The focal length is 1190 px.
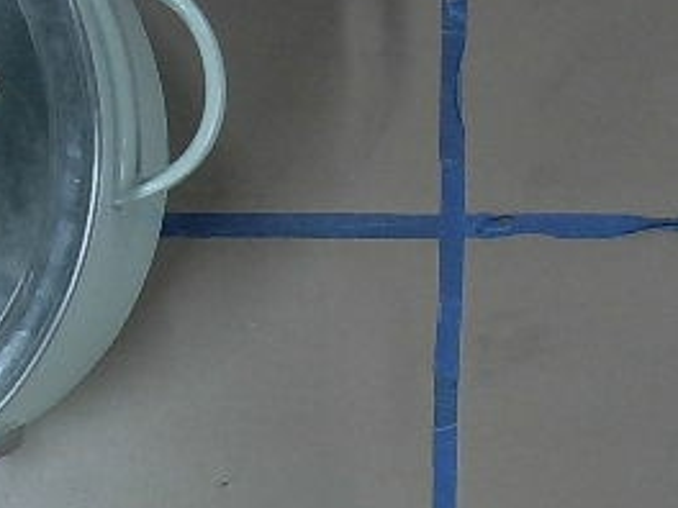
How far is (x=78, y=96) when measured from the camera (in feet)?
1.181

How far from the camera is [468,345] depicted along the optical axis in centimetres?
48.9

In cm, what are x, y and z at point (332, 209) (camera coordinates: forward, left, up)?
(48.7, 0.3, 1.8)

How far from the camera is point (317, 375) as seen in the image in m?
0.491

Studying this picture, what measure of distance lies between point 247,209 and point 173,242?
0.110 ft

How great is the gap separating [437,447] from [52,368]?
0.183 metres

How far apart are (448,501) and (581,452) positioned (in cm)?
6.0

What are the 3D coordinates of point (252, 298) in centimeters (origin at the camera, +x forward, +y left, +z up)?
(48.9, 3.5, -1.9)

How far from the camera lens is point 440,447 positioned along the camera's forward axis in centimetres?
49.2

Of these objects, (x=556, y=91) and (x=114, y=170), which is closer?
(x=114, y=170)

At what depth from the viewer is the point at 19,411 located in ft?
1.222

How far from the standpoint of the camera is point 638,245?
0.486m

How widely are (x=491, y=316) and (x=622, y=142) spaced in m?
0.087

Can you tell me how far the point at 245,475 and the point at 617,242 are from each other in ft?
0.596

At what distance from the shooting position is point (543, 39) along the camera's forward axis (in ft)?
1.585

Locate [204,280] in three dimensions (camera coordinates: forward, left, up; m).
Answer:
(0.489, 0.055, -0.011)

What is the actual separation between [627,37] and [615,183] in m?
0.058

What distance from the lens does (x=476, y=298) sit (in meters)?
0.488

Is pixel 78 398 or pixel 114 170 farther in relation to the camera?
pixel 78 398

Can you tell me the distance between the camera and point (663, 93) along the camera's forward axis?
48.3cm
